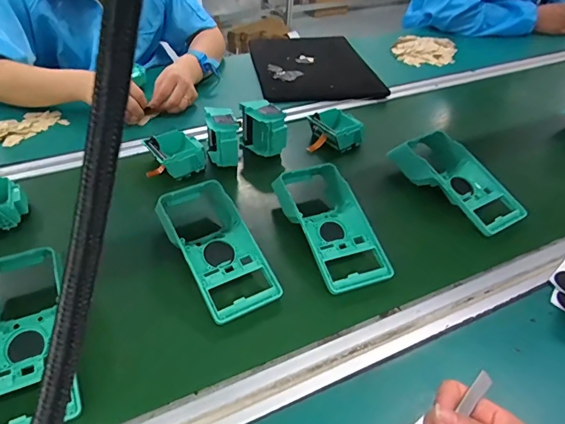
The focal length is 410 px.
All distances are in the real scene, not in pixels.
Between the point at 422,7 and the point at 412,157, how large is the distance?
0.950 meters

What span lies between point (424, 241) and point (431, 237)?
0.038 ft

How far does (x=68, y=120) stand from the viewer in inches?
27.27

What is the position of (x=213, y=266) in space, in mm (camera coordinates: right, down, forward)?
(-79, 61, 458)

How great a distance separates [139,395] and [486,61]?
1.335 meters

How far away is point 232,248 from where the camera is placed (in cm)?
47.5

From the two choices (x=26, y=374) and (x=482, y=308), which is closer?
(x=26, y=374)

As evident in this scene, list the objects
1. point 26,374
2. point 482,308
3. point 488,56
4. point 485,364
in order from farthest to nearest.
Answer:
1. point 488,56
2. point 482,308
3. point 485,364
4. point 26,374

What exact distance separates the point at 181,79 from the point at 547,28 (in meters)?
1.151

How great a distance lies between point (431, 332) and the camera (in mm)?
430

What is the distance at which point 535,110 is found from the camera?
987 millimetres

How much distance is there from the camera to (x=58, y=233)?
1.639 ft

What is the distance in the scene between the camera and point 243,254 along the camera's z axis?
47.6 centimetres

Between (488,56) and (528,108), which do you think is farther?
(488,56)

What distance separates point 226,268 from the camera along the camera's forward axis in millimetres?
454

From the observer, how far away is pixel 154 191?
58.9 centimetres

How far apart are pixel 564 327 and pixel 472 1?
1.021 metres

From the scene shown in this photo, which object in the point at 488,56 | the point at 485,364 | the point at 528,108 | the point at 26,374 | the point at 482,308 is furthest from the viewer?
the point at 488,56

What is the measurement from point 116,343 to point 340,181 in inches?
13.05

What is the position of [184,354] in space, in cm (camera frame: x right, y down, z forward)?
(-9.6, 13.8, 39.1)

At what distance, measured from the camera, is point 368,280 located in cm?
46.7

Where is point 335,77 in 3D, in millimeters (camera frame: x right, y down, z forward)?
(113, -291, 899)
